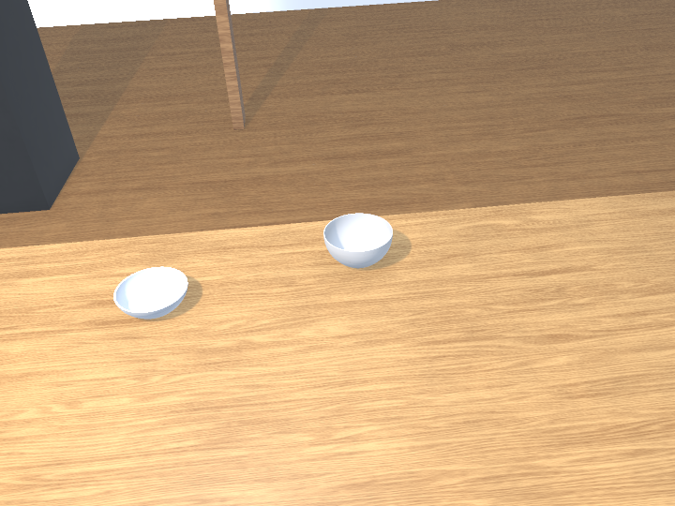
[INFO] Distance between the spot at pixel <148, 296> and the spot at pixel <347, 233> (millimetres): 283
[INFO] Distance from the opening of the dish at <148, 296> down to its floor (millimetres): 19
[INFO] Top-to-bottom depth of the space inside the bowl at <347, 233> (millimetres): 41
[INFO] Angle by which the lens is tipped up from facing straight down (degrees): 54
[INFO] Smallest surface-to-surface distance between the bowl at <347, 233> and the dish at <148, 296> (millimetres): 186
